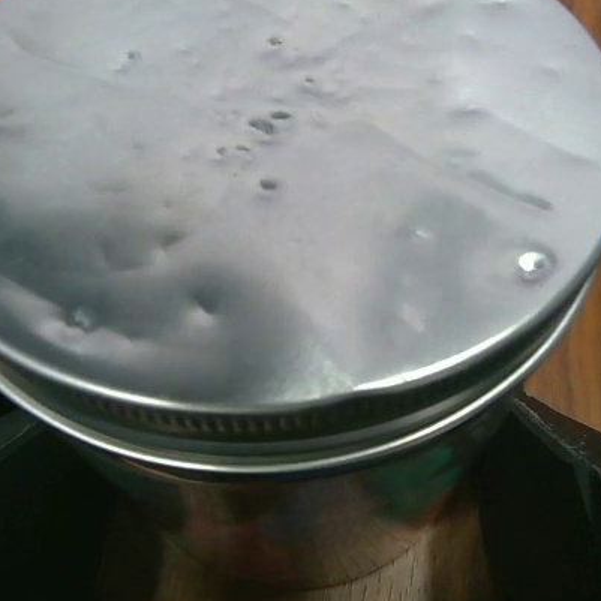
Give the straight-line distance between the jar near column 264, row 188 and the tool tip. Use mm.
94 mm away.
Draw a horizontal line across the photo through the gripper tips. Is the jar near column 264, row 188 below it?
No.
